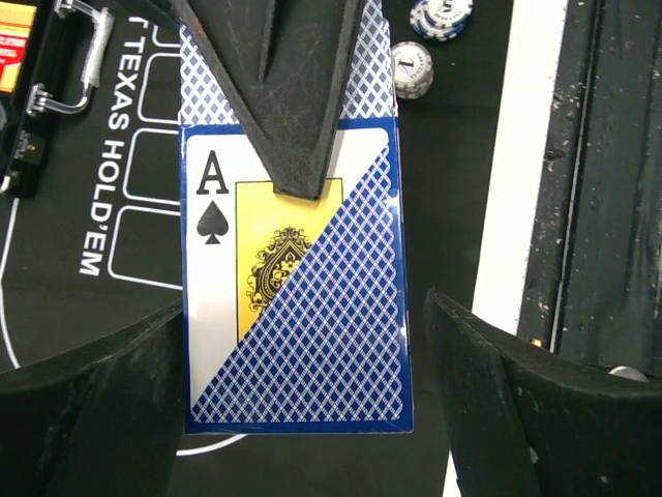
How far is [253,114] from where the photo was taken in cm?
11.3

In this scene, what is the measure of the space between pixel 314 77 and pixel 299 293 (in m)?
0.061

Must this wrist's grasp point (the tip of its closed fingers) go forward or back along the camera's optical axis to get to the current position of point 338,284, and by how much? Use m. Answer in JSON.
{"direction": "back", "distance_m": 0.036}

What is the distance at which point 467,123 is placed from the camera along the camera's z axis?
343mm

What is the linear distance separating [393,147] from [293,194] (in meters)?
0.032

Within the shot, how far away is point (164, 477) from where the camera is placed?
92 mm

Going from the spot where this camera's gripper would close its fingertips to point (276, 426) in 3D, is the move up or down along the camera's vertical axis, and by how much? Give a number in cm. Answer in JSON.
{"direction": "down", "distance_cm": 2.9}

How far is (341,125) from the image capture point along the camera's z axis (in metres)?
0.118

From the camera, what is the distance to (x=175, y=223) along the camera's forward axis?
0.386m

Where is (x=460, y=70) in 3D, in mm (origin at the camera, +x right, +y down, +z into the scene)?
(110, -158, 347)

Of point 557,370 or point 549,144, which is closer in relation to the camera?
point 557,370

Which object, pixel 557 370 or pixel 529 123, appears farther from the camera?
pixel 529 123

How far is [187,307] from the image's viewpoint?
0.115 meters

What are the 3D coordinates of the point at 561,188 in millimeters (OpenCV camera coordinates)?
(186, -53, 328)

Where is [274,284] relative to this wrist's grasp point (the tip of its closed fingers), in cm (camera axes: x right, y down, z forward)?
(-1.0, -1.0, -3.5)

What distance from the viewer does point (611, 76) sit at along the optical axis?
12.85 inches

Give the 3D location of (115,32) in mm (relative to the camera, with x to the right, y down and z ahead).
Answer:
(-228, -230, 417)

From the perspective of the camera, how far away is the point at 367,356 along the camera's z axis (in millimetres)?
111

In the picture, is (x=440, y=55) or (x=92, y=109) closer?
(x=440, y=55)

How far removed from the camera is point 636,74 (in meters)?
0.322

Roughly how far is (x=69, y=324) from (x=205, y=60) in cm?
38.5

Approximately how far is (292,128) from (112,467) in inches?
3.47

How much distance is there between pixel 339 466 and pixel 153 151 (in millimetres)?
338

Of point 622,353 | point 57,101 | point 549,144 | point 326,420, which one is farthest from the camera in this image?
point 57,101

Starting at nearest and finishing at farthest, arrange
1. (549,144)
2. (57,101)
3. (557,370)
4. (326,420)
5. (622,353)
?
(557,370) < (326,420) < (622,353) < (549,144) < (57,101)

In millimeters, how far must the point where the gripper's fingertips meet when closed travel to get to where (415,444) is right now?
234
